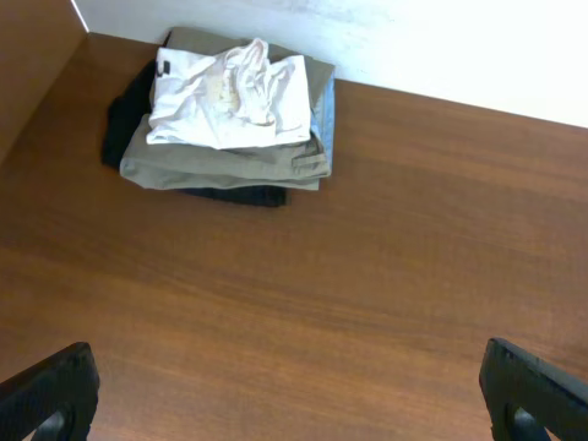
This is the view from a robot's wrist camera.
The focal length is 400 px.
the spot at pixel 192,101 distance from viewpoint	58.3 cm
the spot at pixel 475,261/the spot at pixel 126,66 closer to camera	the spot at pixel 475,261
the spot at pixel 192,101 to the spot at pixel 239,371 straight line	38.3 cm
deeper of the spot at pixel 239,371 and the spot at pixel 397,123	the spot at pixel 397,123
the spot at pixel 252,301 camera range	52.6 cm
